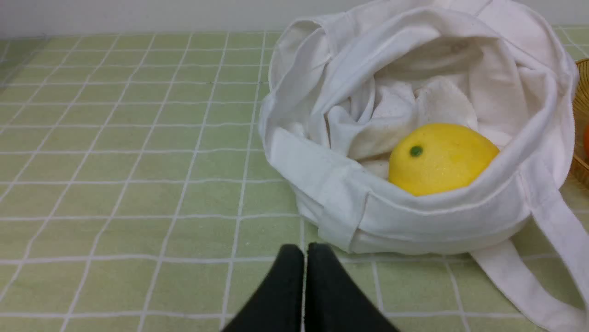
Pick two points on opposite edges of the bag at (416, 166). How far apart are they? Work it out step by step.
Actual span ≈ 16.8 cm
Edge pixels: (271, 166), (569, 166)
Span in the image = 569 - 271 = 298 px
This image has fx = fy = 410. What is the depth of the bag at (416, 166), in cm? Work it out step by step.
Depth = focal length · actual span / span in the image = 410 · 16.8 / 298 = 23.1 cm
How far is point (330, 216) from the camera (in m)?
0.241
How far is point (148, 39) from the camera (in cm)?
54.5
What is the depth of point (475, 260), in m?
0.280
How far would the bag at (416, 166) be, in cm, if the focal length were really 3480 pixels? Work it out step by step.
Depth = focal length · actual span / span in the image = 3480 · 16.8 / 298 = 196.2 cm
